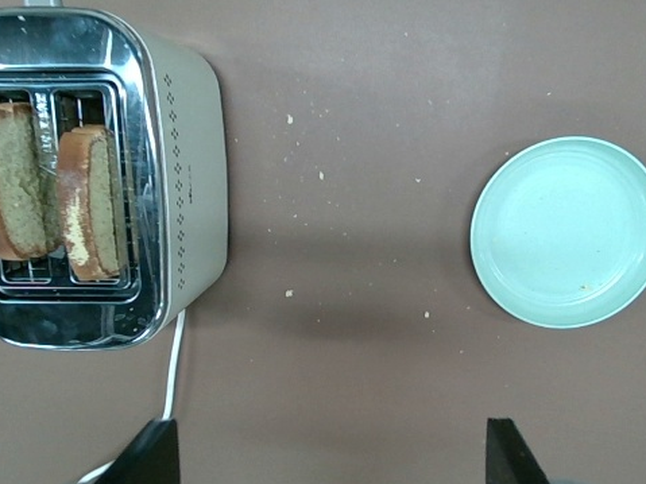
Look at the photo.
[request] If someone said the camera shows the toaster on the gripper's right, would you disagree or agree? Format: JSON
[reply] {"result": "disagree"}
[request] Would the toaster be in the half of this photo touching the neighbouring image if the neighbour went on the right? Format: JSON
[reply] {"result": "no"}
